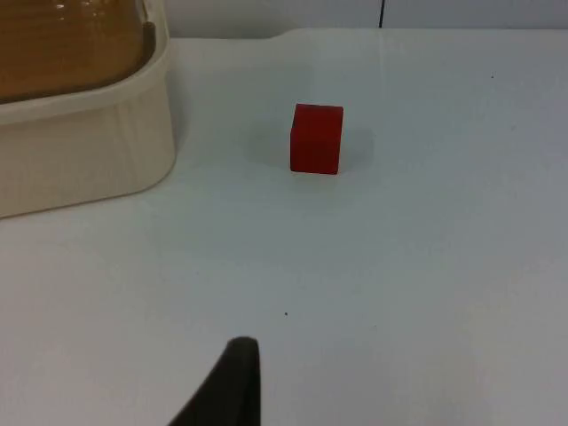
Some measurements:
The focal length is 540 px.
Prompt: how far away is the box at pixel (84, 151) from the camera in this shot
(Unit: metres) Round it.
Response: 0.47

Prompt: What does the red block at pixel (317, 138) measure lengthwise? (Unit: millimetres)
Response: 66

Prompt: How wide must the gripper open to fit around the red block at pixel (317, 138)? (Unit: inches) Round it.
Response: 2

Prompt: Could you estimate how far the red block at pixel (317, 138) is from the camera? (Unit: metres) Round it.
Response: 0.51

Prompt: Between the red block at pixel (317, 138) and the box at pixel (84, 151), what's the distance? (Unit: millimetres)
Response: 208

